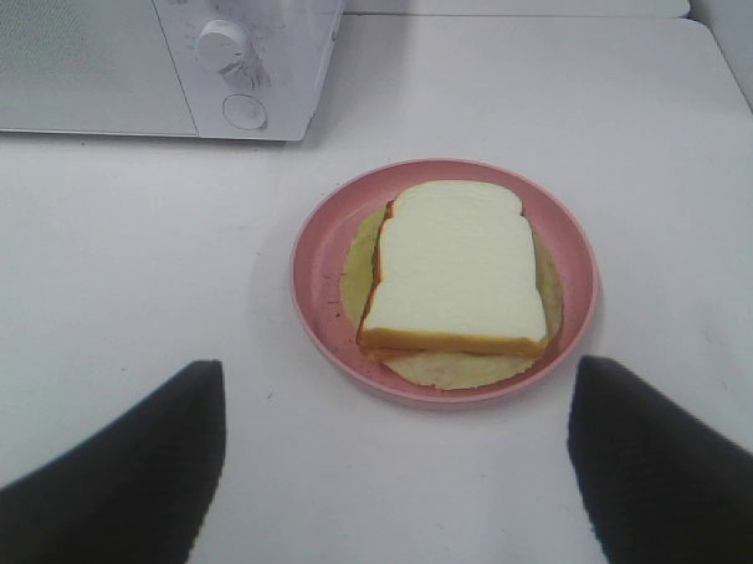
[request] Tell me the sideways offset of the sandwich @ [456, 270] relative to the end effector.
[reply] 1.7 inches to the right
[request] Tell me the sideways offset of the round pink plate @ [321, 245] relative to the end effector.
[reply] 2.0 inches to the left
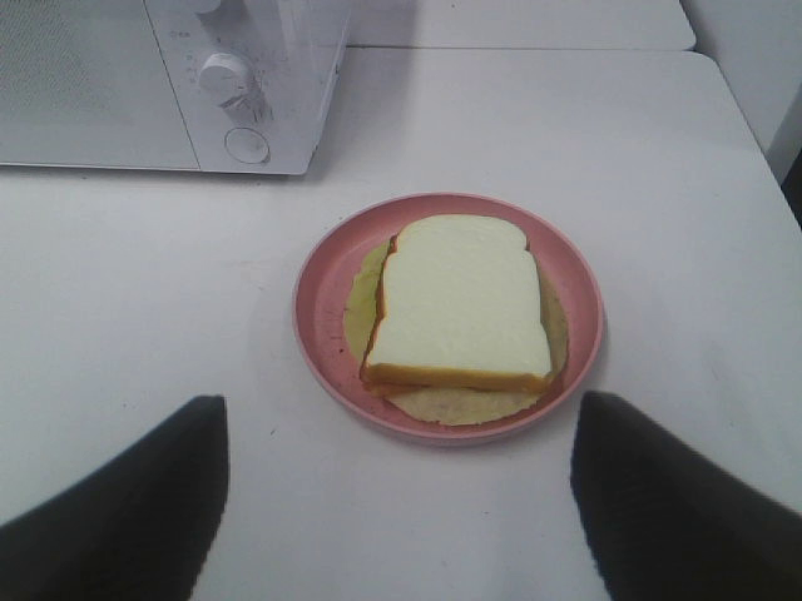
[request] Tell me the sideways offset of the sandwich @ [459, 302] relative to the end effector.
[reply] 1.7 inches to the right
[request] Tell me the sideways offset of the microwave @ [151, 75] relative to the end effector.
[reply] 7.1 inches to the left
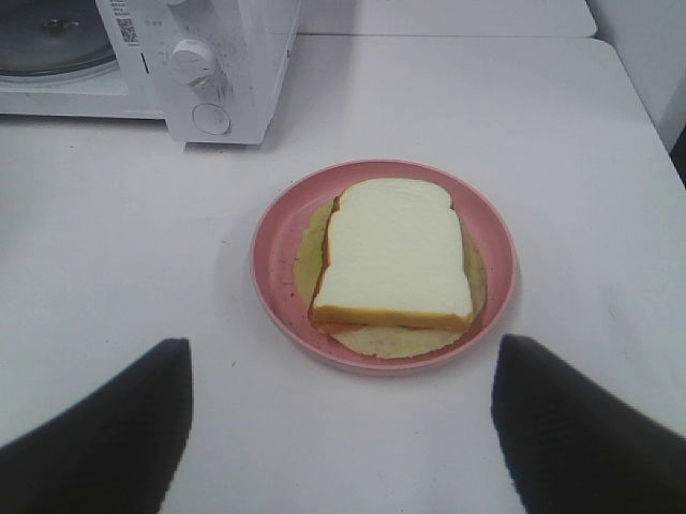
[request] Tell me the sideways offset of the sandwich @ [393, 253] relative to the end effector.
[reply] 1.7 inches to the right
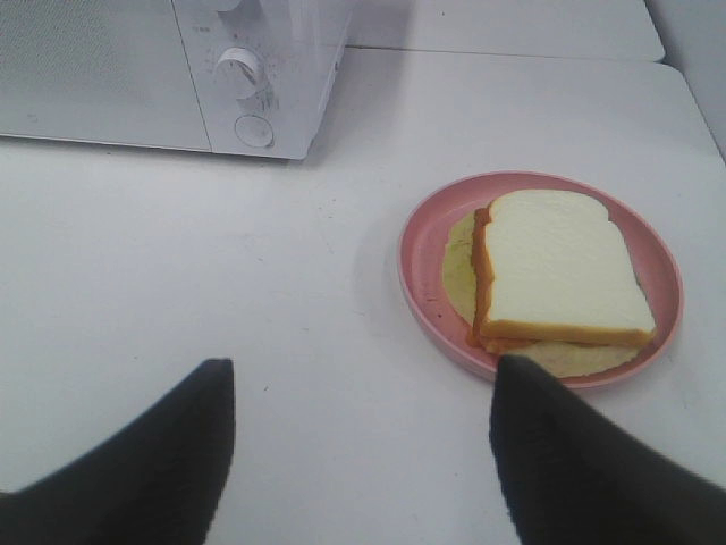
[request] Tell me the sideways offset of the round pink plate @ [664, 267] relative to the end effector.
[reply] 9.3 inches to the right
